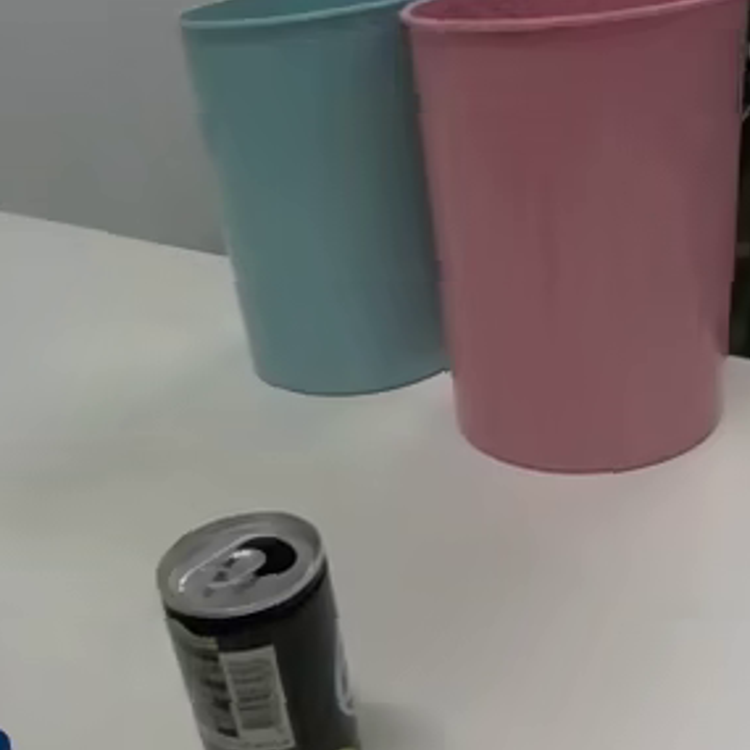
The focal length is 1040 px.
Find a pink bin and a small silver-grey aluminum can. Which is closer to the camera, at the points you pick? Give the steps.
Pink bin: at (580, 214), depth: about 46.1 cm
Small silver-grey aluminum can: at (267, 677), depth: about 31.1 cm
Depths: 31.1 < 46.1
Closer: small silver-grey aluminum can
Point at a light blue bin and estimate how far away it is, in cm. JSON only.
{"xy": [322, 180], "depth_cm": 57.0}
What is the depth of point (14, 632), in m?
0.469
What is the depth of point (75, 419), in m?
0.653
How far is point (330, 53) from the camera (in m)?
0.534
